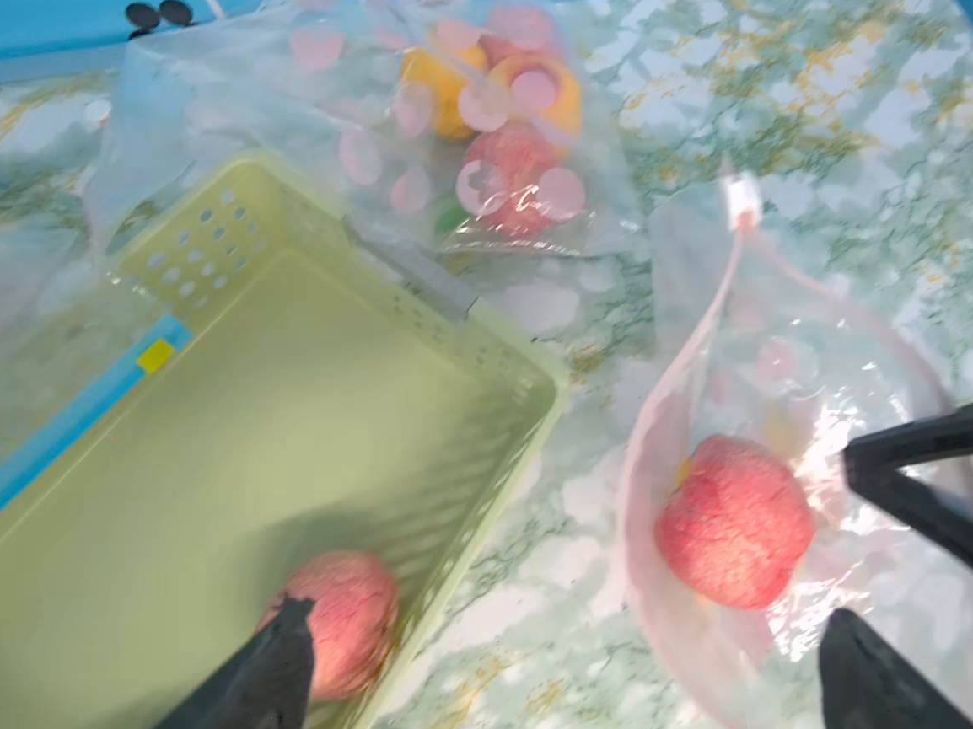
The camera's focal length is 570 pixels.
### right of the claw: the basket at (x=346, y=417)? Yes or no?
No.

### Give the along-axis distance from the fingertip plane to the basket. Use inches. Use a full sentence.
For the fingertips to be even with the basket, the arm must advance 8.5 inches.

